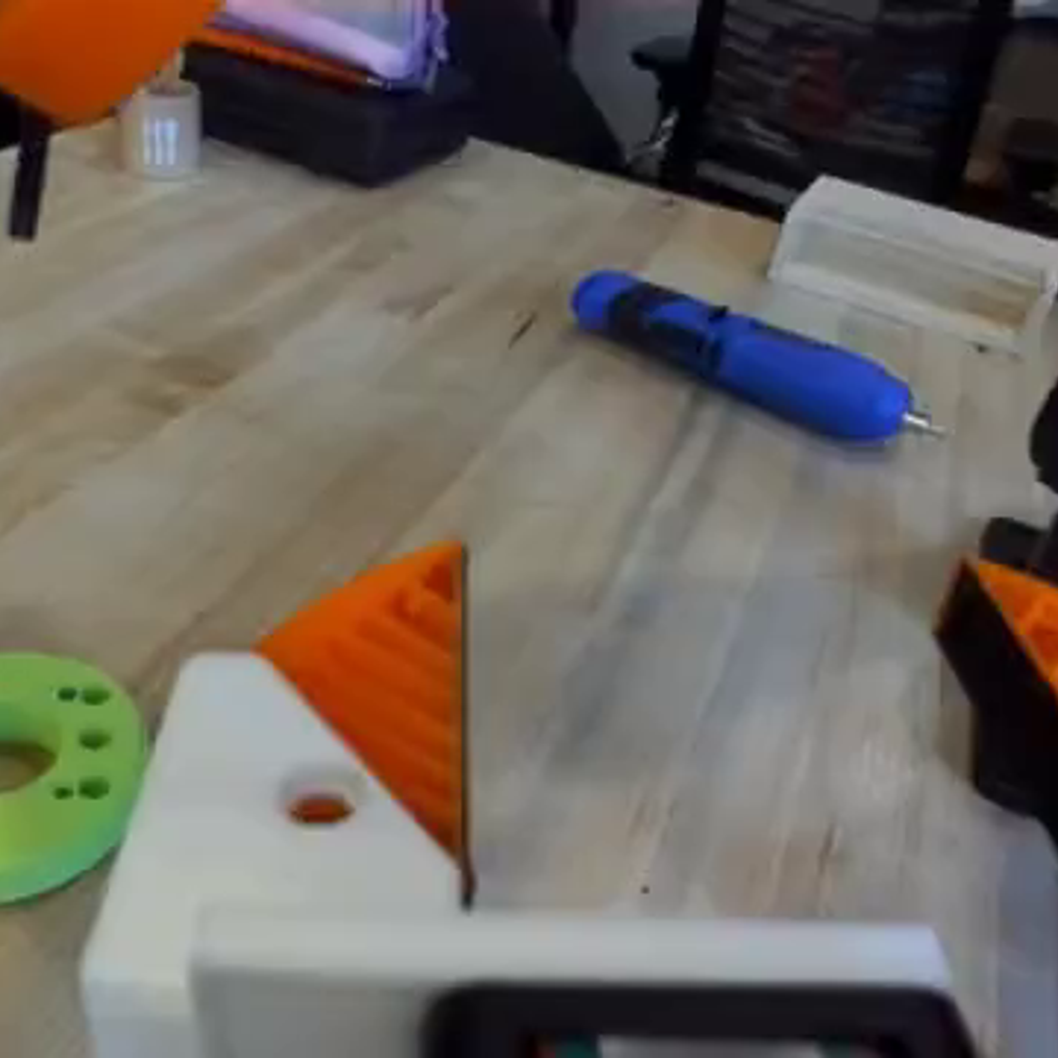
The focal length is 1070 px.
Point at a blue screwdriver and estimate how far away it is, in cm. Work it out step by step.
Location: (797, 377)
Edge pixels: (578, 289), (938, 434)
Size in the image = √((938 − 578)² + (434 − 289)²) = 388 px
Physical size ≈ 22.4 cm
Depth = focal length × physical size ÷ size in the image = 1070 × 22.4 ÷ 388 = 61.8 cm
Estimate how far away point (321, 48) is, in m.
0.785
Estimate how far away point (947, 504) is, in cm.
55.5
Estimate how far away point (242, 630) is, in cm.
40.3
